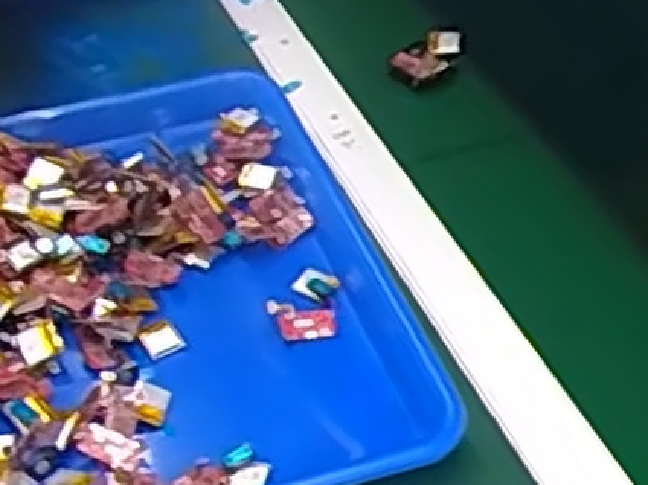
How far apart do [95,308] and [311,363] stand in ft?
0.38

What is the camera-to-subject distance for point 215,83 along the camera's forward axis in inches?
28.88

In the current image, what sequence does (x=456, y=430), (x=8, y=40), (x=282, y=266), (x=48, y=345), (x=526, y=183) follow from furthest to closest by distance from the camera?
(x=526, y=183) → (x=8, y=40) → (x=282, y=266) → (x=48, y=345) → (x=456, y=430)

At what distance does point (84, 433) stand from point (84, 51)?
13.83 inches

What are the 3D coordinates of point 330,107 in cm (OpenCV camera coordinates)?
(0.4, -8.8, 74.9)

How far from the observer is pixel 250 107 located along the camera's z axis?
73.7 centimetres

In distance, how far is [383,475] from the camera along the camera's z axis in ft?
1.72

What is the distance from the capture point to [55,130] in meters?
0.72

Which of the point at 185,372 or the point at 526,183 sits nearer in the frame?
the point at 185,372

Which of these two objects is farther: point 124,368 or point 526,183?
point 526,183

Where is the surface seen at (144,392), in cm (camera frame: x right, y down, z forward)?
(-8.7, 7.3, 55.7)

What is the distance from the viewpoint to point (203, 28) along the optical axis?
0.82 metres

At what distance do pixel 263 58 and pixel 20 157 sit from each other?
0.21 meters

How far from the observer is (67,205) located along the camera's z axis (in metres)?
0.64

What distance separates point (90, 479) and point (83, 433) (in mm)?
24

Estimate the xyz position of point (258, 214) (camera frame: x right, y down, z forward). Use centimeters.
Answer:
(-3.8, -1.6, 66.7)

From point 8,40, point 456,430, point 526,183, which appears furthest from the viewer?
point 526,183

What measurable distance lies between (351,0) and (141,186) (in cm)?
91.6

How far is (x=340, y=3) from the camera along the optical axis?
1.51 metres

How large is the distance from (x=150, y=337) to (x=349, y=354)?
0.342ft

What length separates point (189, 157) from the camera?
27.43 inches

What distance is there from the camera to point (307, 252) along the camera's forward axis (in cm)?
65.5

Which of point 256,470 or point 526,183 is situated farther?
point 526,183
